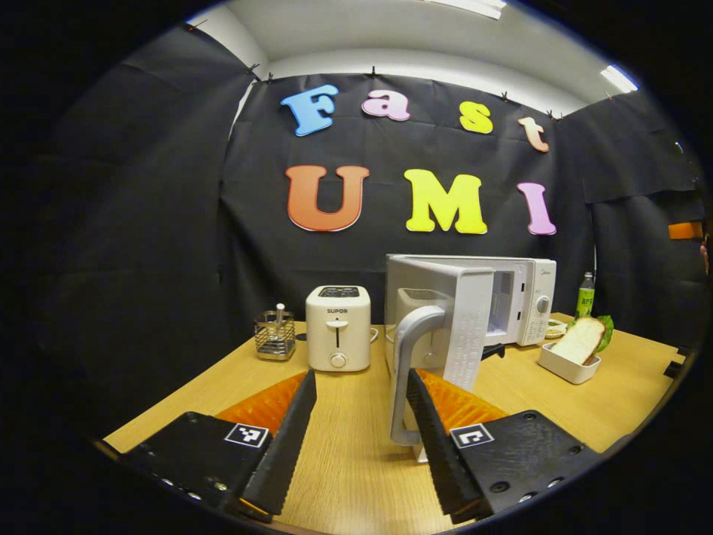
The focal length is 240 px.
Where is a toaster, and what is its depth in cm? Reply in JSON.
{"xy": [336, 303], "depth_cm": 39.3}
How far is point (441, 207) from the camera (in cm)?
87.0
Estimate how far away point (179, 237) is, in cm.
55.0
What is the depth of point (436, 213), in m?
0.869
